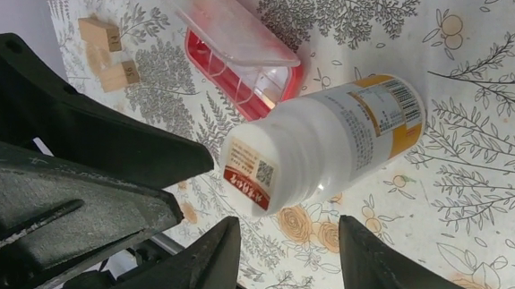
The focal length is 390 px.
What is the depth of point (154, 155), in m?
0.189
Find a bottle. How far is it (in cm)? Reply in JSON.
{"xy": [299, 153], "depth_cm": 15.3}
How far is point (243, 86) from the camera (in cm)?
30.3
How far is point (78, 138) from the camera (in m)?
0.188
